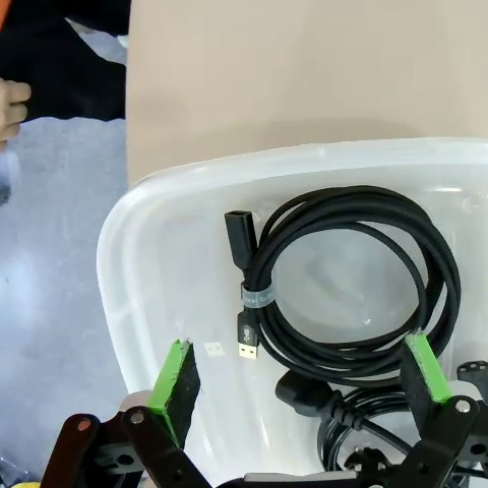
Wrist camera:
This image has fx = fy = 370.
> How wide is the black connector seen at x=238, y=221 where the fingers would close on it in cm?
1.5 centimetres
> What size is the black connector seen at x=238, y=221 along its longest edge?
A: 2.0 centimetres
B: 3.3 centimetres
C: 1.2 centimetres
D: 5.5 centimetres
B
